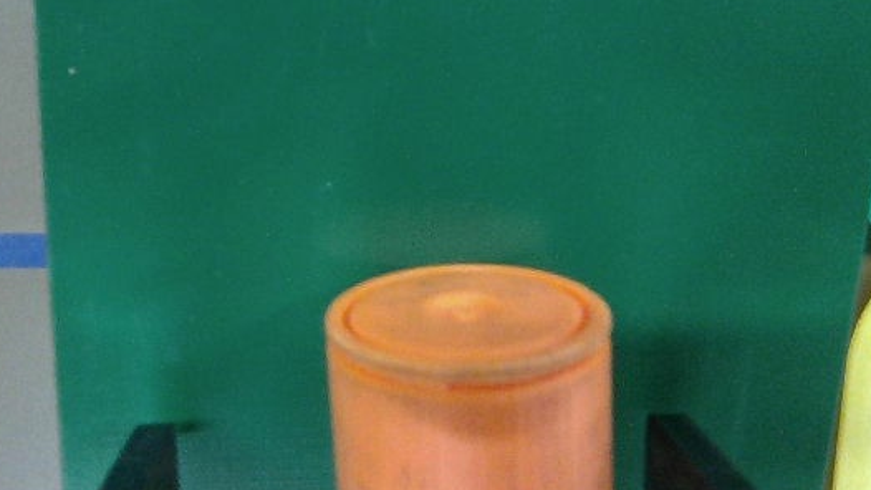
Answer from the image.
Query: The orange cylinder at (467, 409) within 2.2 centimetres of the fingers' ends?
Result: Nope
